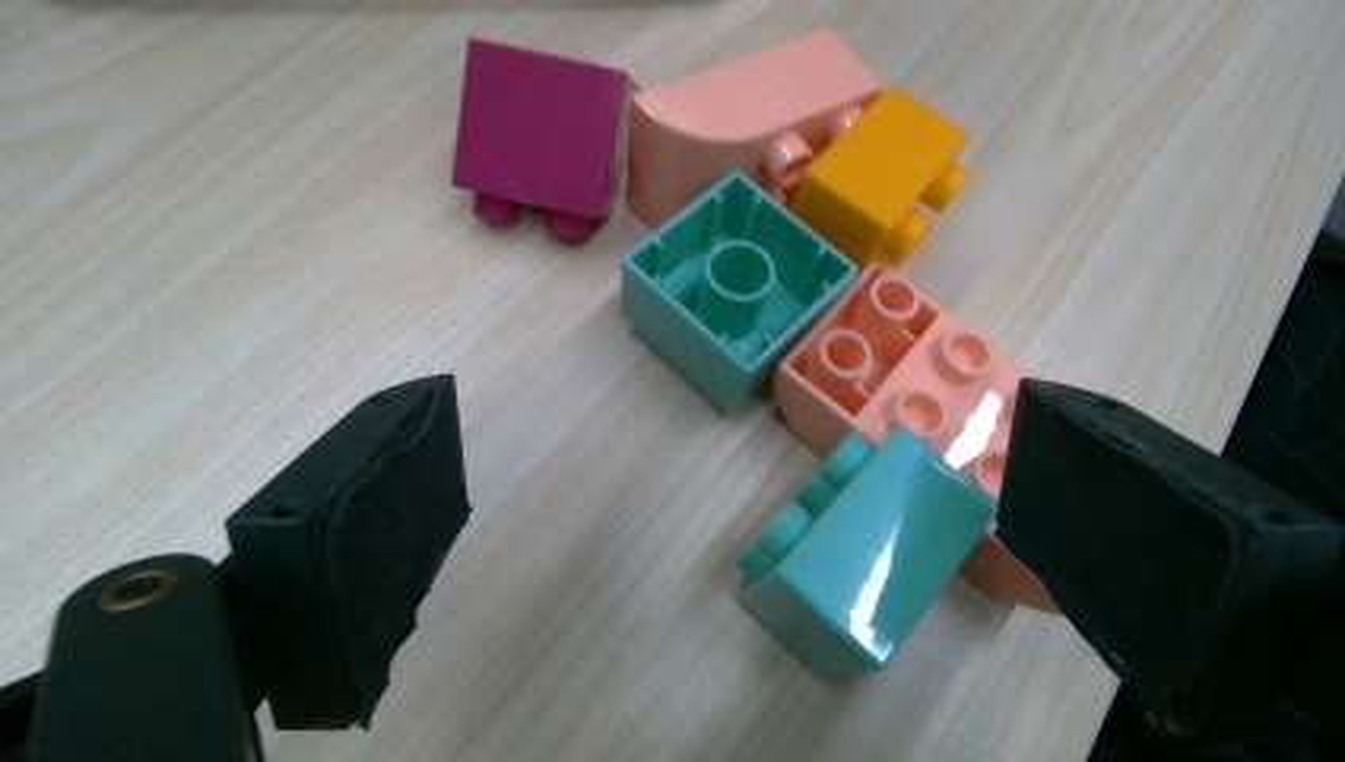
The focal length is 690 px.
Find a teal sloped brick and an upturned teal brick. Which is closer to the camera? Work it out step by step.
Teal sloped brick: at (864, 557), depth ≈ 10.3 cm
Upturned teal brick: at (731, 287), depth ≈ 13.5 cm
Compare the depths: 10.3 < 13.5
Closer to the camera: teal sloped brick
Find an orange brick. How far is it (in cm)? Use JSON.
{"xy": [880, 169], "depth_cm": 12.9}
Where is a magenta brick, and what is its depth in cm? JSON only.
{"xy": [540, 128], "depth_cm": 13.6}
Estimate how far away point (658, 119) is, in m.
0.129
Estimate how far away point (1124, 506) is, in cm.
7.1
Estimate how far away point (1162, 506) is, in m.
0.067
